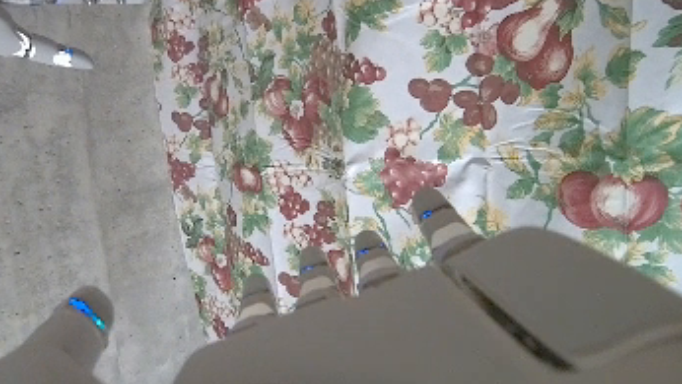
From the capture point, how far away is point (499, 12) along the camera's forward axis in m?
0.56

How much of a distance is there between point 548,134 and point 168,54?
74.2 cm

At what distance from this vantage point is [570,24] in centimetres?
51.8

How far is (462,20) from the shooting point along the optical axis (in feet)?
1.90

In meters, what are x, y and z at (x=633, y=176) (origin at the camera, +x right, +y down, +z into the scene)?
(0.271, -0.016, 0.491)

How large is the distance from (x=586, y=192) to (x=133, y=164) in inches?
32.28

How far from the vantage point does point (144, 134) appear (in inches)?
36.80

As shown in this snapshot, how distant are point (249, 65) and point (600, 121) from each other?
21.24 inches

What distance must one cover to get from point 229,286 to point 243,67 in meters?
0.47

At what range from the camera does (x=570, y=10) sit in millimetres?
516

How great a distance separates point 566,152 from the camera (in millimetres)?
536

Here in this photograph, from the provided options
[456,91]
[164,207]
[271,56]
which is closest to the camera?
[456,91]

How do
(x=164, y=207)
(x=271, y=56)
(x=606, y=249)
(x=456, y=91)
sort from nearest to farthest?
(x=606, y=249), (x=456, y=91), (x=271, y=56), (x=164, y=207)

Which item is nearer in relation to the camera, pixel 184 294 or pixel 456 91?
pixel 456 91

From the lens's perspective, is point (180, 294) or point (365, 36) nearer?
point (365, 36)

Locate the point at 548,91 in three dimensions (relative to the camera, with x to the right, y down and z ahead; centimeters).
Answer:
(22.1, -10.4, 54.4)

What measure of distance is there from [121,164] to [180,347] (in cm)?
49.3

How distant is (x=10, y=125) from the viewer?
66.7 centimetres

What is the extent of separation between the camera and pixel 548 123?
54.8 cm

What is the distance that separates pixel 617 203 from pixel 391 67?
291mm

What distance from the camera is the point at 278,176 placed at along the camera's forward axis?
81.0 centimetres

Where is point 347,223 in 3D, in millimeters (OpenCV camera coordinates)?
(3, 46, 723)

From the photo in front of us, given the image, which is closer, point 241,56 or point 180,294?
point 241,56
